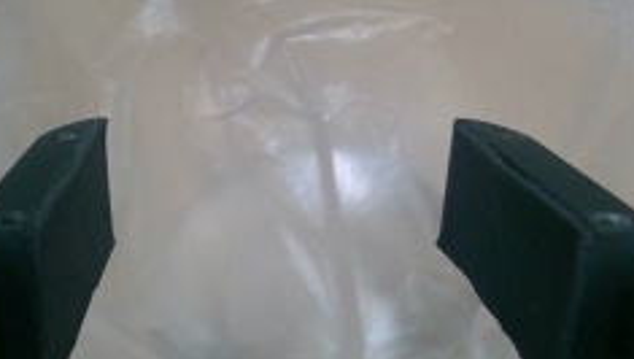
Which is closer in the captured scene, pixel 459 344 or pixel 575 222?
pixel 575 222

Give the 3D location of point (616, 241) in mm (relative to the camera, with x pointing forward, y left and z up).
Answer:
(72, -33, -7)

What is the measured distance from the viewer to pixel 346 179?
0.780 feet

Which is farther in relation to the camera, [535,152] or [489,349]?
[489,349]

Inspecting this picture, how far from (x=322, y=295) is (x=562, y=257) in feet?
0.54

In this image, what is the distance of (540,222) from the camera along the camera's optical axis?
8.0cm

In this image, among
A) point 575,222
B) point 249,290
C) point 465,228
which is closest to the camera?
point 575,222

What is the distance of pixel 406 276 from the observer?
237 mm

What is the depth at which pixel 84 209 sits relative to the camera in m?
0.08

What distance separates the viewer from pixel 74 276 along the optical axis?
7.8 centimetres

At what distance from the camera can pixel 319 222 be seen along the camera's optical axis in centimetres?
23.7

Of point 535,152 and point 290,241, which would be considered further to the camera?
point 290,241

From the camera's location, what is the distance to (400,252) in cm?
23.8

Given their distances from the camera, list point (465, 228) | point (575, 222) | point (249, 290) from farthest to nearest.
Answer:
point (249, 290) > point (465, 228) > point (575, 222)

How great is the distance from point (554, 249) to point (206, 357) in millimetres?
178

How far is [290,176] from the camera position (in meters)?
0.23

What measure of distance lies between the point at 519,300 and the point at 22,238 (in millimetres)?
65

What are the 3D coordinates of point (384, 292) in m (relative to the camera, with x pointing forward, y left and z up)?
(0.236, -0.025, -0.043)

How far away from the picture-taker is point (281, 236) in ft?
0.77

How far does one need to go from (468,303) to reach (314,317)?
0.06 m

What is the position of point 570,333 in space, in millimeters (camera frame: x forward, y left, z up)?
(76, -29, -18)

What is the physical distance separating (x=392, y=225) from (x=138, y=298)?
10.3 centimetres

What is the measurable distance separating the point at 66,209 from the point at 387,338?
0.583ft
